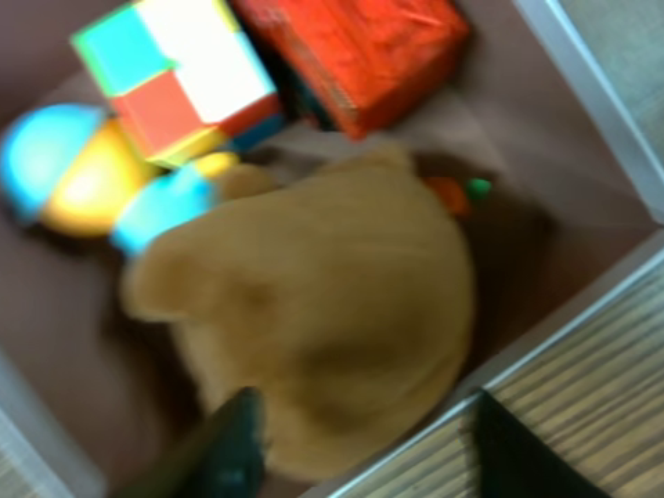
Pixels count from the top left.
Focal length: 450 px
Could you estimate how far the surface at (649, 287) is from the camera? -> 210 mm.
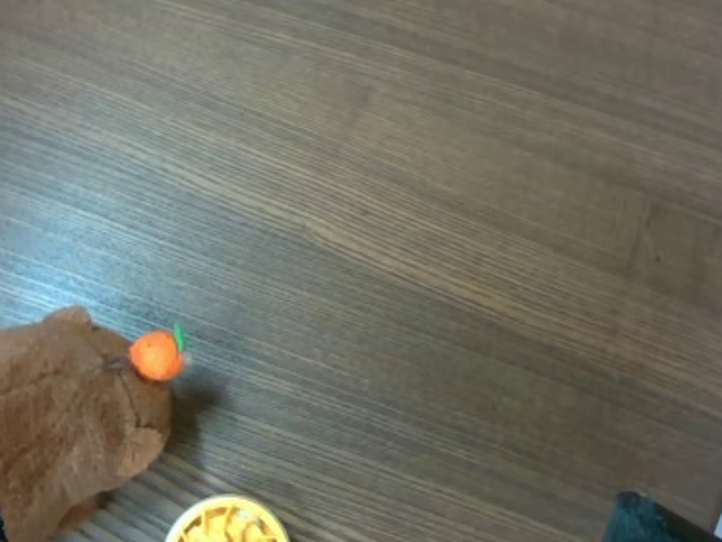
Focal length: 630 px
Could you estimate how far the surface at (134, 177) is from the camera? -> 316 mm.
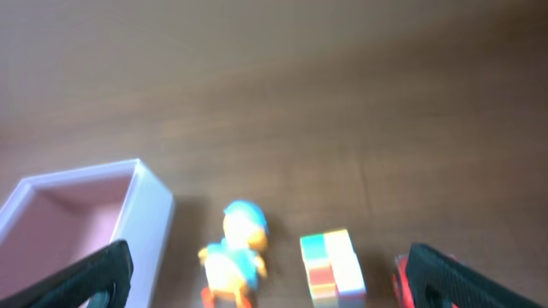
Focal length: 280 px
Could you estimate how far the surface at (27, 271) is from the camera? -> 365 mm.
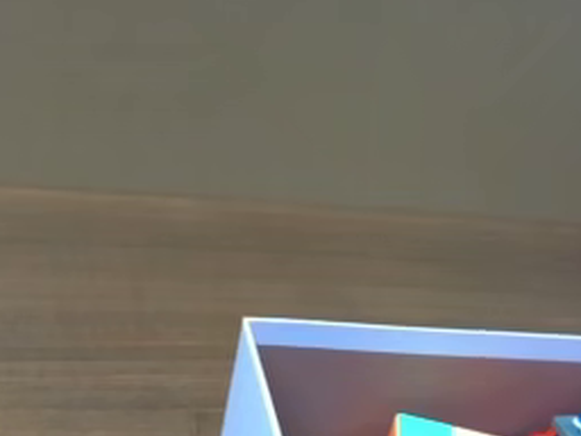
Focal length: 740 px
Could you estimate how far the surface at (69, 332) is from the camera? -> 420 mm.
